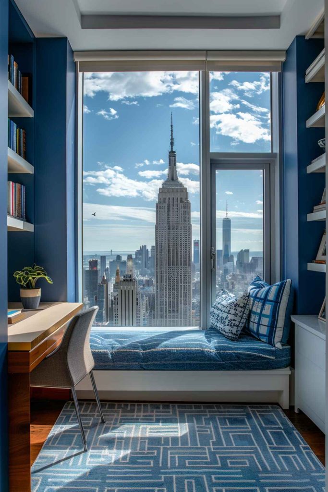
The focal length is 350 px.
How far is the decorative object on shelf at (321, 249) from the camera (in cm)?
264.6
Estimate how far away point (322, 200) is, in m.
2.574
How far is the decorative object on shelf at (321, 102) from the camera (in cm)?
261.1
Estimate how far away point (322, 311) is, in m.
2.465
